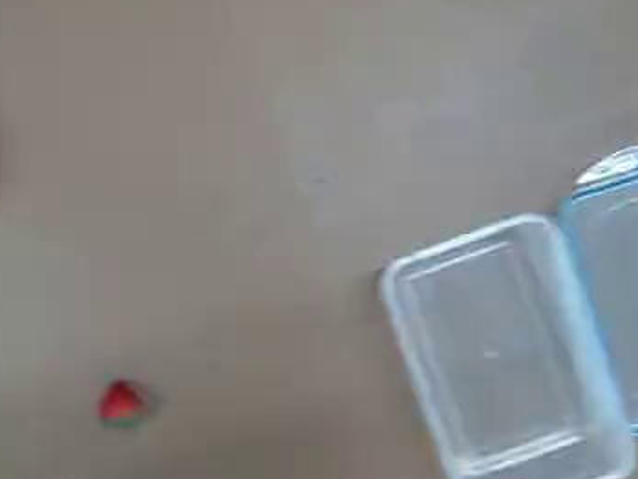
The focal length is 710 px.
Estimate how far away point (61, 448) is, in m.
0.57
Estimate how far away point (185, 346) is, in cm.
56.6
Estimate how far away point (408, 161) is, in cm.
55.8
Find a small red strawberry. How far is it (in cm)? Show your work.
Location: (123, 404)
Edge pixels: (99, 403), (145, 403)
Apparent span = 145 - 99 = 46 px
Actual span ≈ 3.6 cm
Depth = focal length * actual span / apparent span = 710 * 3.6 / 46 = 55.6 cm
